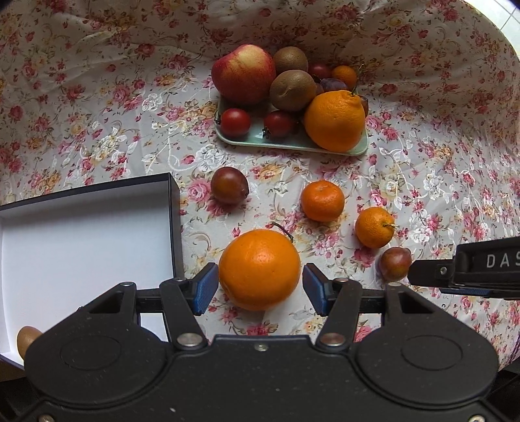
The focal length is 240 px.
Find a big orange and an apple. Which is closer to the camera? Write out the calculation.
Big orange: at (259, 267), depth ≈ 16.8 cm
Apple: at (242, 75), depth ≈ 22.1 cm
Compare the depths: 16.8 < 22.1
Answer: big orange
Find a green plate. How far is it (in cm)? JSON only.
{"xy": [298, 141], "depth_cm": 26.6}
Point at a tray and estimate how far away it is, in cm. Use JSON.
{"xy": [69, 245], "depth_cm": 21.0}
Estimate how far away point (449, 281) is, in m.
0.10
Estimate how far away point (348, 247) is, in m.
0.24
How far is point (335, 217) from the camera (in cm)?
22.4
